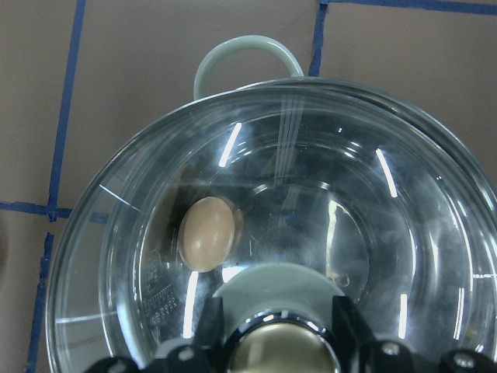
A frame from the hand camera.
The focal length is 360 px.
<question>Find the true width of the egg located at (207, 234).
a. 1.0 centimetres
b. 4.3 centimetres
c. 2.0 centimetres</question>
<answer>b. 4.3 centimetres</answer>
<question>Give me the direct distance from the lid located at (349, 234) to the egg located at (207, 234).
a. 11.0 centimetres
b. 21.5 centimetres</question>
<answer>a. 11.0 centimetres</answer>
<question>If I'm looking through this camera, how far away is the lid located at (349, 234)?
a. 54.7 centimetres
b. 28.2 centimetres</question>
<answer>b. 28.2 centimetres</answer>
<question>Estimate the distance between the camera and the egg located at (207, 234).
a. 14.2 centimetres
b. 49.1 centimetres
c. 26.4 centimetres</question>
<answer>c. 26.4 centimetres</answer>
